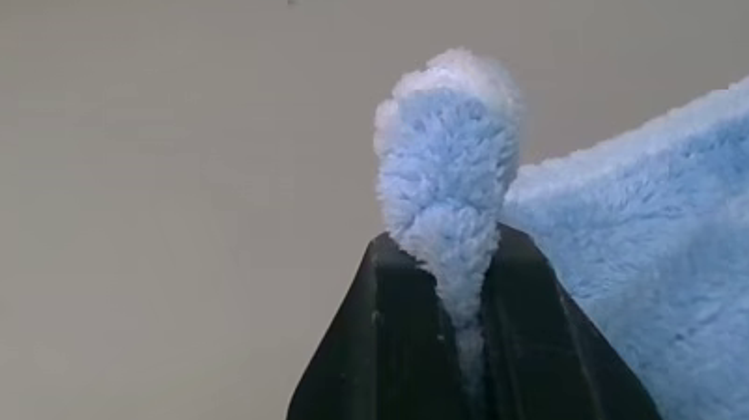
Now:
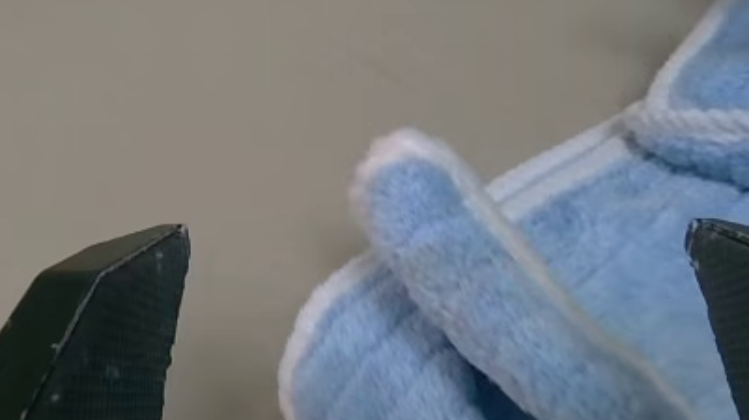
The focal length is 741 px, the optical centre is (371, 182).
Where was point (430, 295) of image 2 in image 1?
moved
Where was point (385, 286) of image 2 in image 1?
moved
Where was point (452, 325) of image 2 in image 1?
moved
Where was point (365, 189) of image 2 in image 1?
moved
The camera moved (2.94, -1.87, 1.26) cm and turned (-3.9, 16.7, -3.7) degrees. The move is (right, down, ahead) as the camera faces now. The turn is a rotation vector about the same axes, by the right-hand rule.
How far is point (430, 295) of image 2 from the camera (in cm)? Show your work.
Match in image 1: it moved, so can't triangulate
Depth ≈ 13.6 cm
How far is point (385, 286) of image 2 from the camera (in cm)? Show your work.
Match in image 1: it moved, so can't triangulate
Depth ≈ 15.3 cm
